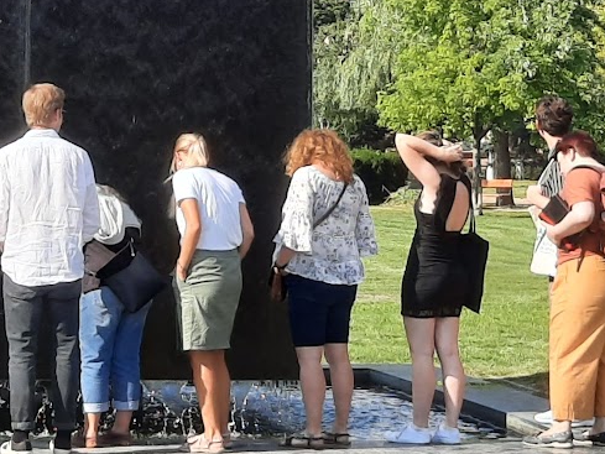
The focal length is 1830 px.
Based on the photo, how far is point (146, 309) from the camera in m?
9.50

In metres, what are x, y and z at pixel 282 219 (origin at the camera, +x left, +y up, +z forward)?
(0.10, 0.04, 9.48)

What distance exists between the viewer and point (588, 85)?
156ft

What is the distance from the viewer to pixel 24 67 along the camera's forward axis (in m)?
10.1

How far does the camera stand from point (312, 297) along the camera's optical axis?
9.33 meters

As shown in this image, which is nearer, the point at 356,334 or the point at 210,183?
the point at 210,183

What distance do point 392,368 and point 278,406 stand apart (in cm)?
186

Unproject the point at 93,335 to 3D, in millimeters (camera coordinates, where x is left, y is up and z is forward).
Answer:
(1052, -552, 9241)

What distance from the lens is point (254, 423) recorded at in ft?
35.5

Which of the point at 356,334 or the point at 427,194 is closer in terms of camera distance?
the point at 427,194

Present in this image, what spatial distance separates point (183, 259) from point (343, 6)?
2263 inches

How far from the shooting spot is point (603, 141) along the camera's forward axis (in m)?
49.2

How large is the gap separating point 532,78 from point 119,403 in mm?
36926

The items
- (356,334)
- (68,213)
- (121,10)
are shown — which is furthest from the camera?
(356,334)

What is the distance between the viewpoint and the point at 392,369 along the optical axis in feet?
43.2

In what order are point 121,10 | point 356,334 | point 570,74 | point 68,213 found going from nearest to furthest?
point 68,213 < point 121,10 < point 356,334 < point 570,74

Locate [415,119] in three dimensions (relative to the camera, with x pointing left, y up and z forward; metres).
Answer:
(-2.84, 2.74, 47.23)

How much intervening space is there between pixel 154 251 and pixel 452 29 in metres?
37.0

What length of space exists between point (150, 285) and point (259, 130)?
1668 mm

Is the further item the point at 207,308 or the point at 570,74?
the point at 570,74

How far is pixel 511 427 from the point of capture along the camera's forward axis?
10.4m

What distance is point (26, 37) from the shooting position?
10148 mm

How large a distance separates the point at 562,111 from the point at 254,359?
2.33m
